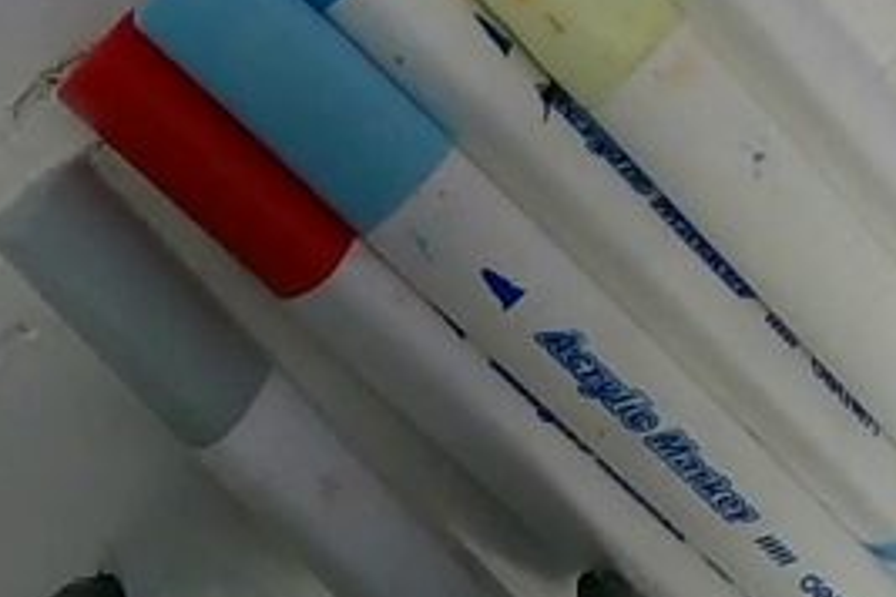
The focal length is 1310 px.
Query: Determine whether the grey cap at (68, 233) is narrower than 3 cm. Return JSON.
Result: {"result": true}
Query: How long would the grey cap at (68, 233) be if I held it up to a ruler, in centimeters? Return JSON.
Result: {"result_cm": 3.2}
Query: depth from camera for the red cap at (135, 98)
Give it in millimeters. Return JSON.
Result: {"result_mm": 122}
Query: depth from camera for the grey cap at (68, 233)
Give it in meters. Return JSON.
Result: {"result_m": 0.133}
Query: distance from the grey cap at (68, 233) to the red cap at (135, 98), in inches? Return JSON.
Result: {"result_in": 0.7}
